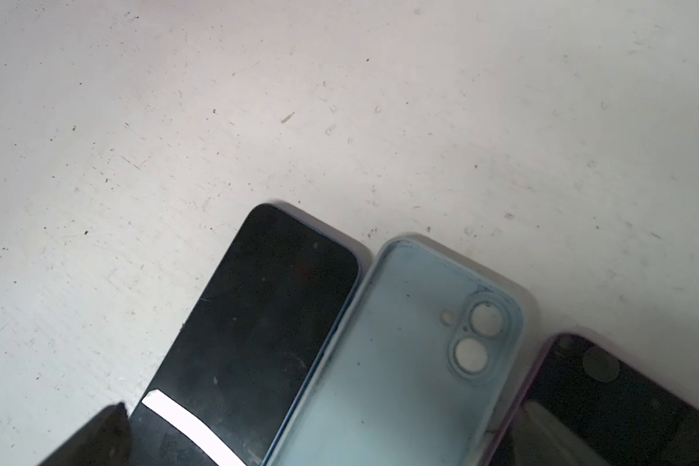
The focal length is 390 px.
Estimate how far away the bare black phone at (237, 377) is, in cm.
20.2
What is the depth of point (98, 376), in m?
0.21
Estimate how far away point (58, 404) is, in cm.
21.4
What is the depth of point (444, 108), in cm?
22.7
